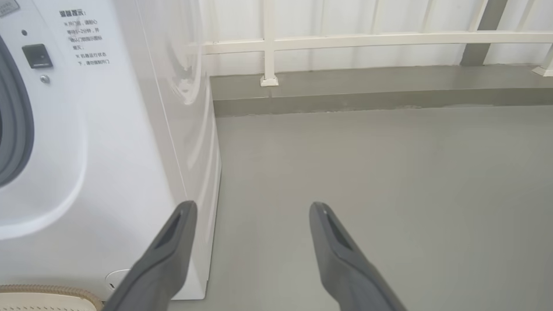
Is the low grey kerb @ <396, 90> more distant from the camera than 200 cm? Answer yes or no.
no

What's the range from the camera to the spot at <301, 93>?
114 cm

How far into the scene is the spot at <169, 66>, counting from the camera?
37 cm

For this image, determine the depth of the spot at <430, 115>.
113 cm

